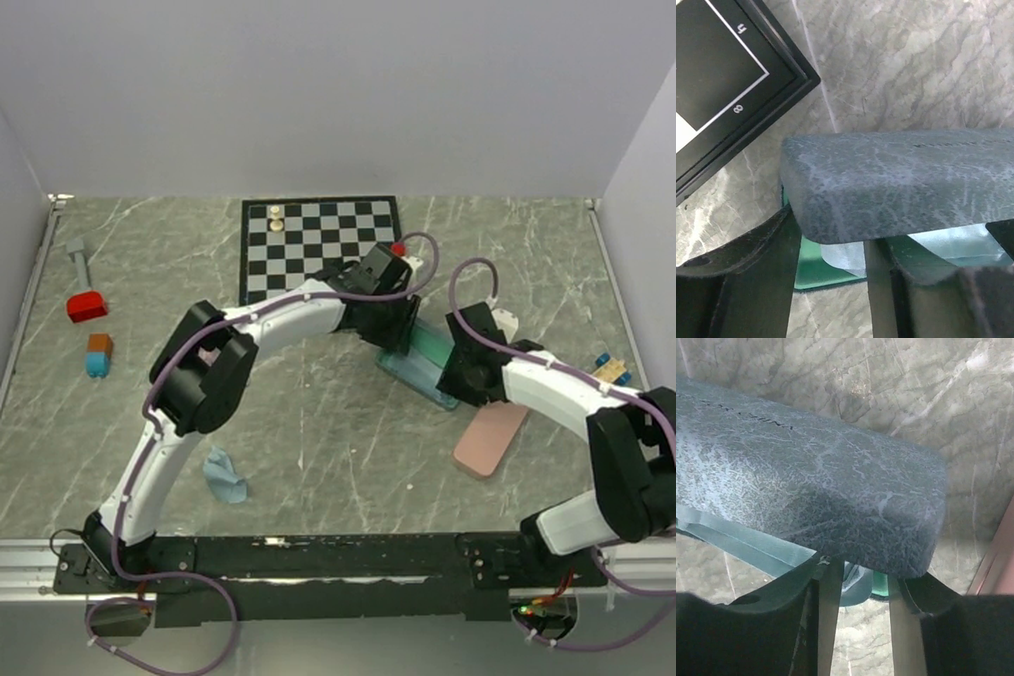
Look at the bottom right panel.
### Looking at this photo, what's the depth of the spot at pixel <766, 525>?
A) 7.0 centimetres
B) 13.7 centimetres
A)

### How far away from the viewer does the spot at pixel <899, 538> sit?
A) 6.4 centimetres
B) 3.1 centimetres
A)

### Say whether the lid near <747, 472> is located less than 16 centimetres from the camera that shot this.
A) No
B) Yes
B)

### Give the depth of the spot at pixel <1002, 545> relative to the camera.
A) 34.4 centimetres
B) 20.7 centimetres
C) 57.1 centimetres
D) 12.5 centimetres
D)

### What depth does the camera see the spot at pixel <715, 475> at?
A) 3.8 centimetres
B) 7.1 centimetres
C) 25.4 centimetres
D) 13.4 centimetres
B)

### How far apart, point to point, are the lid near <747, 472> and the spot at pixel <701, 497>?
1.3 centimetres

